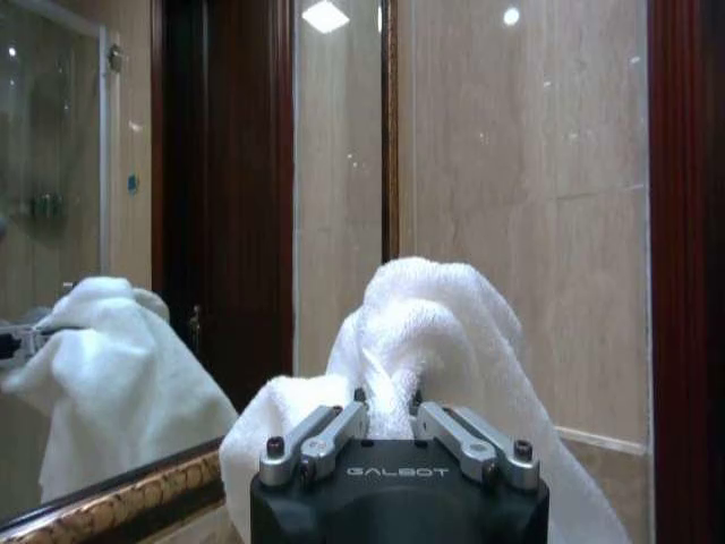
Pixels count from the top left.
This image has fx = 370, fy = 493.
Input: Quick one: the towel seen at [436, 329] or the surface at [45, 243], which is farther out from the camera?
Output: surface at [45, 243]
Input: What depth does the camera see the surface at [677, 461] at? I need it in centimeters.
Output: 50.1
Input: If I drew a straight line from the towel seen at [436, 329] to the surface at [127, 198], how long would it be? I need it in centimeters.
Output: 173.7
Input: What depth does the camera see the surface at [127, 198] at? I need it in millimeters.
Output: 1558
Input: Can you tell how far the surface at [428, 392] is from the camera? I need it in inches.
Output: 8.0
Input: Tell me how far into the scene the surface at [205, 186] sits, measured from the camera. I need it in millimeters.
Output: 1429
